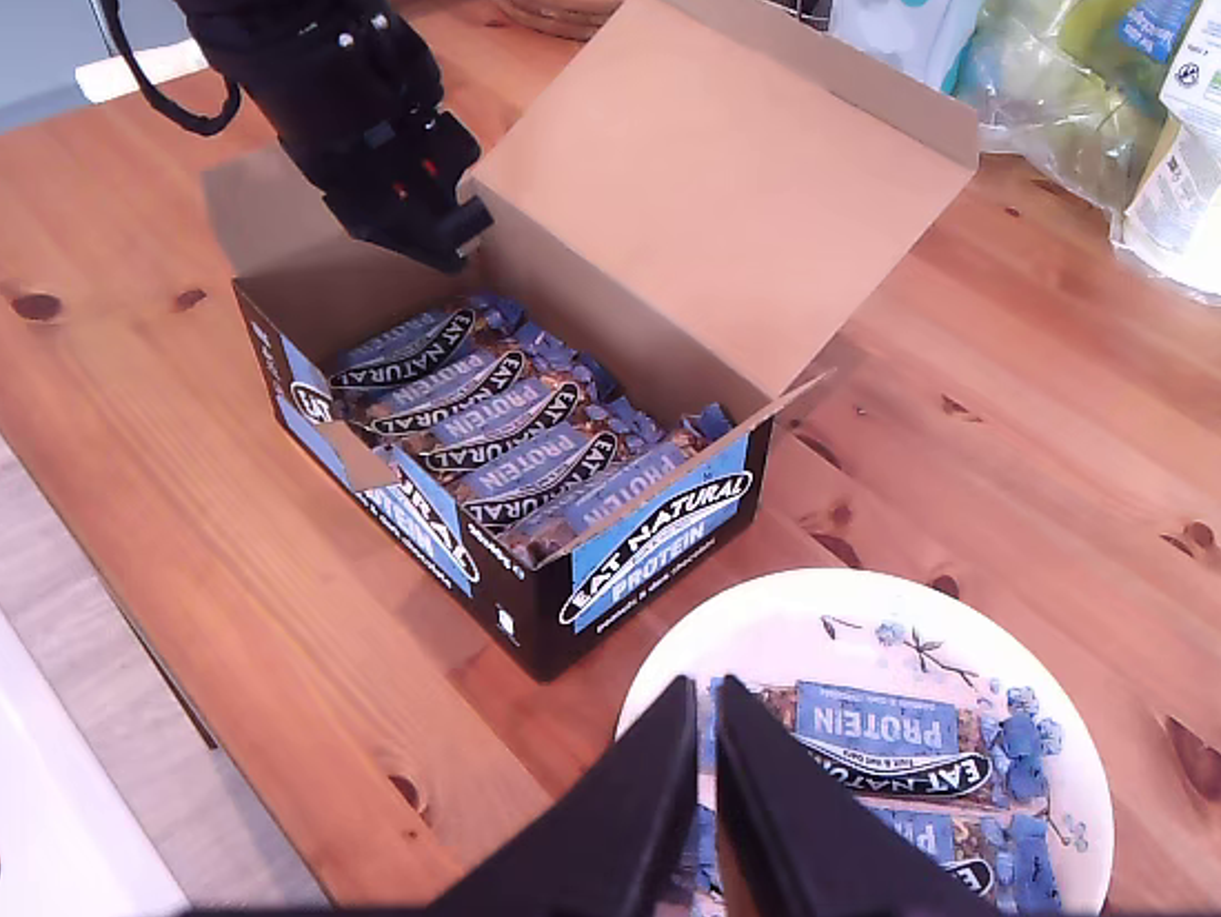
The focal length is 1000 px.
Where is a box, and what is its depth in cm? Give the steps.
Position in the image: (707, 192)
Endpoints: (341, 486), (803, 24)
Size in pixels = √((803 - 341)² + (486 - 24)²) = 653 px
Physical size ≈ 30.8 cm
Distance from the camera = focal length × physical size / size in pixels = 1000 × 30.8 / 653 = 47.2 cm
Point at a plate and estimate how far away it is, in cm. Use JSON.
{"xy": [849, 629], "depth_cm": 45.8}
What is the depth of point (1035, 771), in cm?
40.9
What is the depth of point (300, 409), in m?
0.49
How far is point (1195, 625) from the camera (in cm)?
49.4
